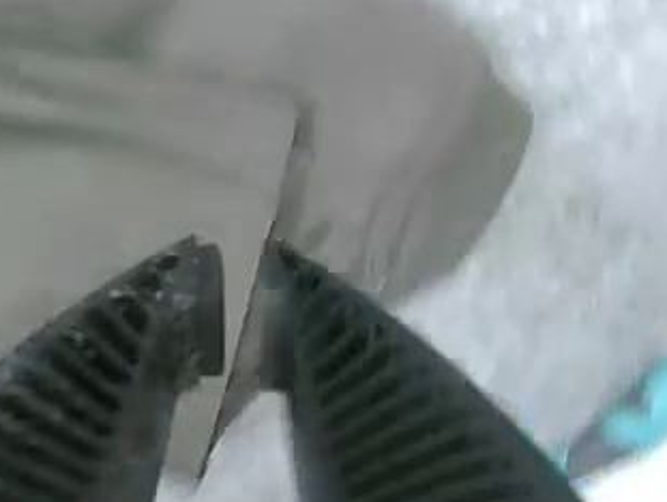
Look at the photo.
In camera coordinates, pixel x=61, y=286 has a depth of 22.7 centimetres.
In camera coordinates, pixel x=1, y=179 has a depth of 21.7 centimetres.
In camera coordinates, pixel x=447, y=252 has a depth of 24.6 centimetres.
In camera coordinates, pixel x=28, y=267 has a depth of 22.5 centimetres.
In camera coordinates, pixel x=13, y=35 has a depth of 20.7 centimetres.
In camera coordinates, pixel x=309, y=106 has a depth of 22.7 centimetres.
